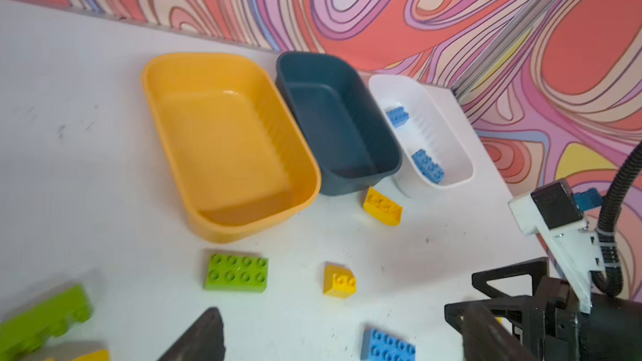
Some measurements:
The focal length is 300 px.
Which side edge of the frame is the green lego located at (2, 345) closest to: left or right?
Left.
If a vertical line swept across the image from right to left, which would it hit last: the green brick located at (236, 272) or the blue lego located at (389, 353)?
The green brick.
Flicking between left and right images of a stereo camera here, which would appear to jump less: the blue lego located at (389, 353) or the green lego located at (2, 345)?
The blue lego.
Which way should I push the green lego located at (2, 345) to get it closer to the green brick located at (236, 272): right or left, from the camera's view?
Right.
